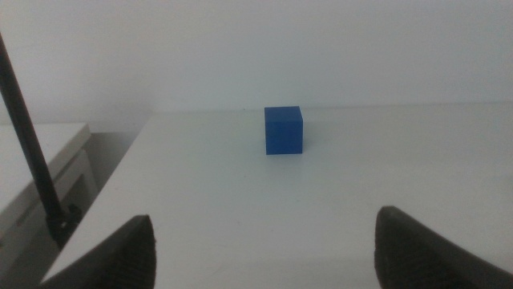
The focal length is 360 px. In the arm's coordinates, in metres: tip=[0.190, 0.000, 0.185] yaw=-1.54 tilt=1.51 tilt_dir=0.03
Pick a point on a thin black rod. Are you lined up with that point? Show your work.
Thin black rod: pixel (10, 87)
Spot straight below the gripper: below the picture
Gap right in the picture ≈ -0.287 m
Gap up in the picture ≈ 0.315 m
Picture right, in the arm's axes = (cos(yaw), sin(yaw)) = (cos(-1.54), sin(-1.54)) = (0.031, -1.000)
Picture up, in the arm's axes = (-sin(yaw), cos(yaw)) = (1.000, 0.031)
Move = gap right × picture right + gap up × picture up = -0.287 × (0.031, -1.000) + 0.315 × (1.000, 0.031) = (0.306, 0.297) m
New position = tip + move = (0.190, 0.000) + (0.306, 0.297) = (0.496, 0.297) m
Length of the move = √(0.306² + 0.297²) = 0.426 m
Lined up (within 0.02 m)? 0.426 ≥ 0.02, so no
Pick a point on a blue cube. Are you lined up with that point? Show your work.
Blue cube: pixel (284, 119)
Spot straight below the gripper: below the picture
Gap right in the picture ≈ 0.031 m
Gap up in the picture ≈ 0.358 m
Picture right, in the arm's axes = (cos(yaw), sin(yaw)) = (cos(-1.54), sin(-1.54)) = (0.031, -1.000)
Picture up, in the arm's axes = (-sin(yaw), cos(yaw)) = (1.000, 0.031)
Move = gap right × picture right + gap up × picture up = 0.031 × (0.031, -1.000) + 0.358 × (1.000, 0.031) = (0.359, -0.020) m
New position = tip + move = (0.190, 0.000) + (0.359, -0.020) = (0.549, -0.020) m
Length of the move = √(0.359² + (-0.020)²) = 0.360 m
Lined up (within 0.02 m)? 0.360 ≥ 0.02, so no
